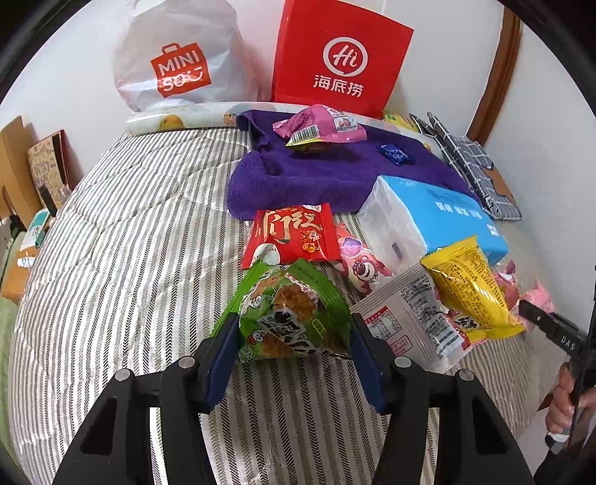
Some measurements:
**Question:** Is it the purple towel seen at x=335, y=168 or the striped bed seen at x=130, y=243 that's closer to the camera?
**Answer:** The striped bed

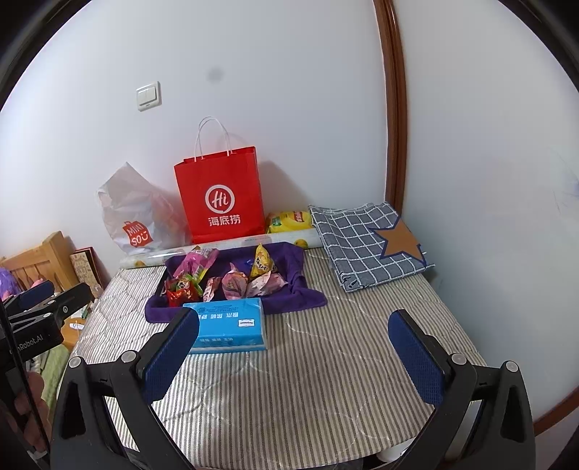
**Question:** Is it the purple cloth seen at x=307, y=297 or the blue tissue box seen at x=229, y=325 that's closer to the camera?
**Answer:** The blue tissue box

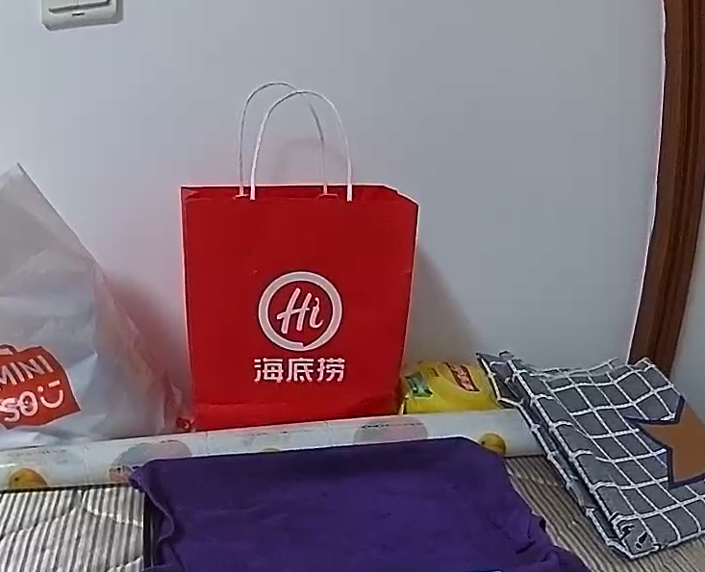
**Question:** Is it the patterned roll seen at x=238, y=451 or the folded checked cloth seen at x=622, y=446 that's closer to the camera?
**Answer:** The patterned roll

